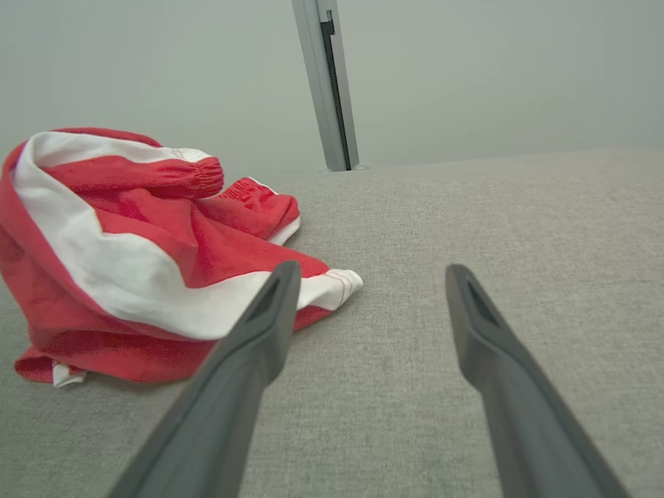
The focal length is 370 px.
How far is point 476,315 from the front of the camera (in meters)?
0.083

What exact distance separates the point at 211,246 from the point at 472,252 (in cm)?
16.1

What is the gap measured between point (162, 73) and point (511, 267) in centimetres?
66.3

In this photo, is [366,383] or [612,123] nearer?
[366,383]

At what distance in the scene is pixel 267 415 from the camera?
6.93 inches

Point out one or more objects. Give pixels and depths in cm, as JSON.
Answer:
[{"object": "garment", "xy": [122, 256], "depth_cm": 15.9}]

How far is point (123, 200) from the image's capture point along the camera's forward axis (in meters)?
0.183

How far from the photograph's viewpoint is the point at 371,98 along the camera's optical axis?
620mm

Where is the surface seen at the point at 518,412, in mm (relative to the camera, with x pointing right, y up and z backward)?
(34, -30, -62)

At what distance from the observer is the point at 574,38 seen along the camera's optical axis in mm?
509

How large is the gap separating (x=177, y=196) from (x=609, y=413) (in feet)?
0.750

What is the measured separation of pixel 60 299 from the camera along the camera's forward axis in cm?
17.9

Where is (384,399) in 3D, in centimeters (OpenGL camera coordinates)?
(2.4, -7.0, -16.9)

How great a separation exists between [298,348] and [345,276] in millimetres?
48

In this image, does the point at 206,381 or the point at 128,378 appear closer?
the point at 206,381

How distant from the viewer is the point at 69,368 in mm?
207

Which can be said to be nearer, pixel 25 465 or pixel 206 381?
pixel 206 381

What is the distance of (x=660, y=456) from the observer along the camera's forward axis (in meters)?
0.123
